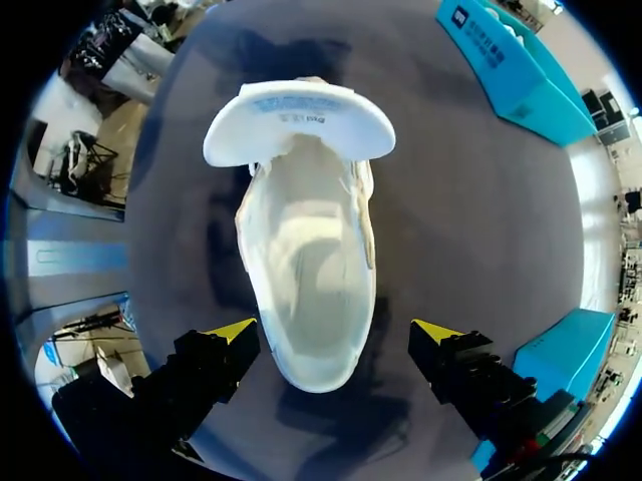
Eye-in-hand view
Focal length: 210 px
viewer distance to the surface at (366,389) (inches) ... 8.8
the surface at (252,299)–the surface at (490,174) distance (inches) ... 14.0
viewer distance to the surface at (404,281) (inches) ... 8.9
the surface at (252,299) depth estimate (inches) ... 8.7
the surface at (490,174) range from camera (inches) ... 9.1
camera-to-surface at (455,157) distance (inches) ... 9.1
